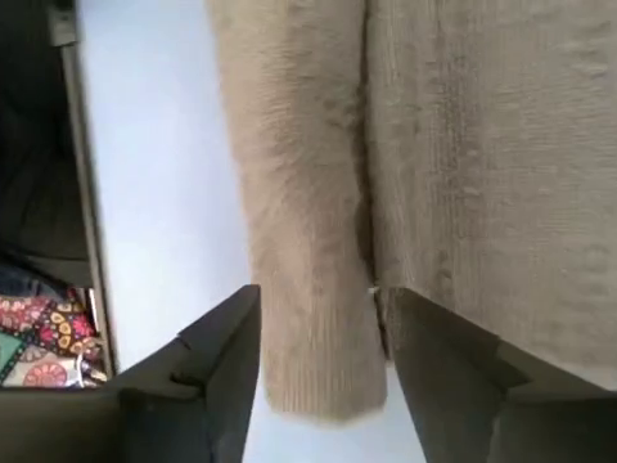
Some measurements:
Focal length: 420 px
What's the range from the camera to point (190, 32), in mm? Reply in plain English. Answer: Point (190, 32) has a depth from the camera of 203 millimetres.
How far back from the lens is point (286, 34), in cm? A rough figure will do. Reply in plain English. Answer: The depth of point (286, 34) is 13 centimetres.
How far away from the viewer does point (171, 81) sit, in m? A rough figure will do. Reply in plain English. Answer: Seen from the camera, point (171, 81) lies at a depth of 0.21 metres.
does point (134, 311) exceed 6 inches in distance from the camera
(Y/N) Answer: Y
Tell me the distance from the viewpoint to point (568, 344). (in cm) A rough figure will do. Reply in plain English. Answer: The camera sees point (568, 344) at a depth of 13 centimetres.
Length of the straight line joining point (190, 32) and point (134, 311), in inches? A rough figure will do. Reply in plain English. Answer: The direct distance between point (190, 32) and point (134, 311) works out to 6 inches.
